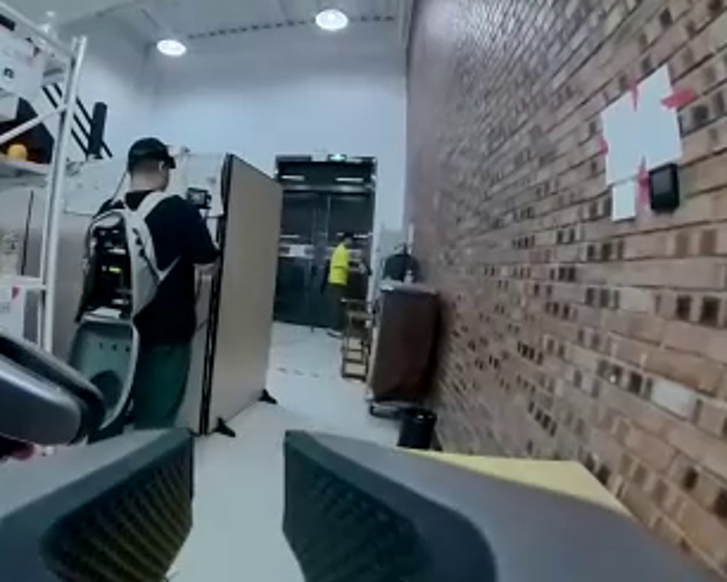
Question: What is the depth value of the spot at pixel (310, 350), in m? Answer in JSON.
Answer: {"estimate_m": 4.60}

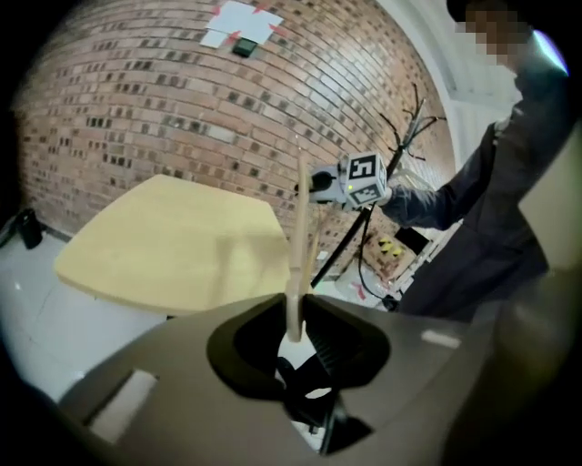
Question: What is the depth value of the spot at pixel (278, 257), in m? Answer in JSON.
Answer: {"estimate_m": 0.41}

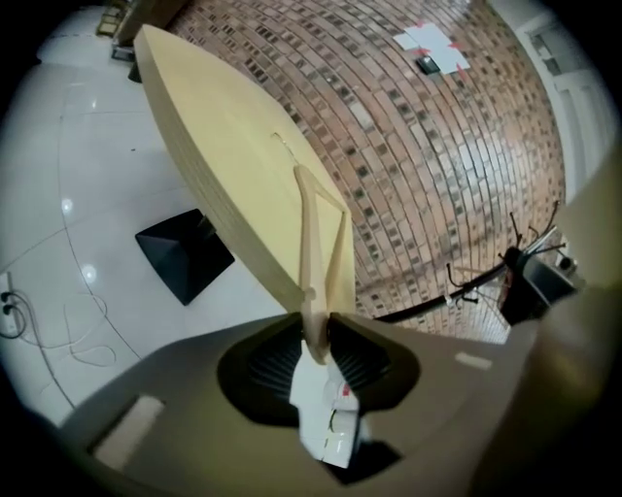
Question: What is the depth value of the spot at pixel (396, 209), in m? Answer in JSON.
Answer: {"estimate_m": 0.61}

